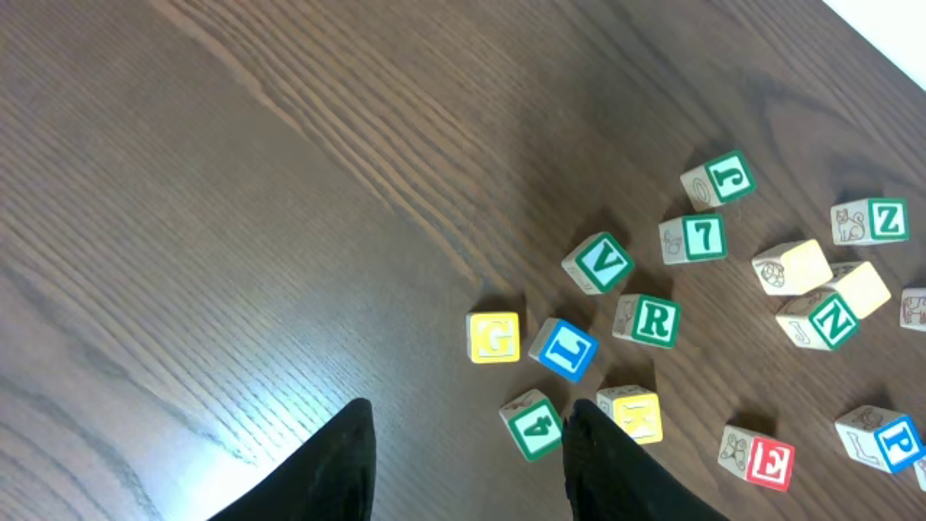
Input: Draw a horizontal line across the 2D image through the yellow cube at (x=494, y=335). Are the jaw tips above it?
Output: nope
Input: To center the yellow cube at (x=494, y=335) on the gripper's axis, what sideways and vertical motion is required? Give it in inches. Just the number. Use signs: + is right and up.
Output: (0.7, -3.8)
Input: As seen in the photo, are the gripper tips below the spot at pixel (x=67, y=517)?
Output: nope
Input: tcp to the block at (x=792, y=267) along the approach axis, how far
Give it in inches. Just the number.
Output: 8.3
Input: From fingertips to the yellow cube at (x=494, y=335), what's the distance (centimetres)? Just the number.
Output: 19.7
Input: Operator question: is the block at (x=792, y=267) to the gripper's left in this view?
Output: nope
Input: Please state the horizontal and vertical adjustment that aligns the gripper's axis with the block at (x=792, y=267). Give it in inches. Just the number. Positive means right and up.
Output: (8.6, -2.7)
